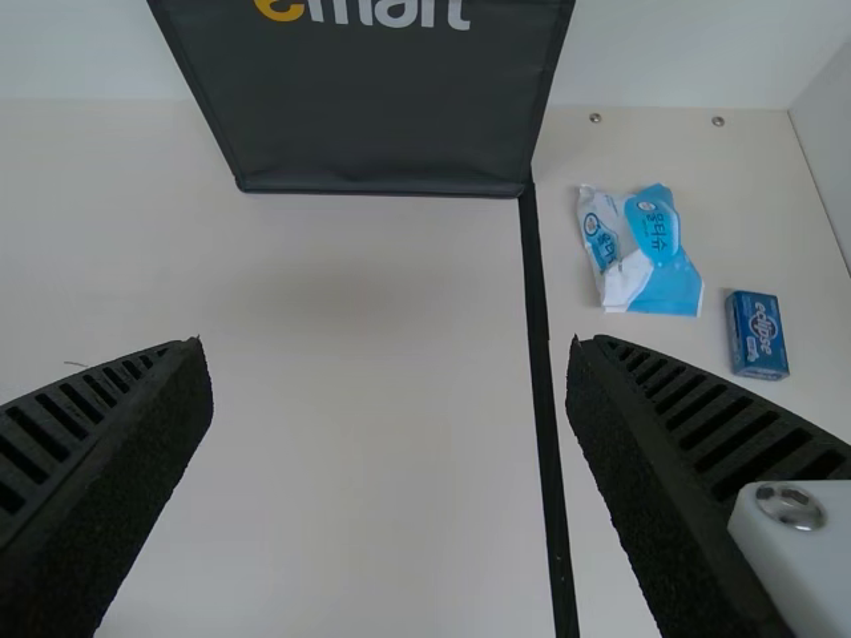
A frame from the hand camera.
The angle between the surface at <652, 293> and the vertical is 39 deg.
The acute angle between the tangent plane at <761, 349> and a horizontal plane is 1 deg.
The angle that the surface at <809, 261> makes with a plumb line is 90 deg.
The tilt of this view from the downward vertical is 25 deg.
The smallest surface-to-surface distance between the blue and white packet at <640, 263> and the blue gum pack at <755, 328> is 38mm.
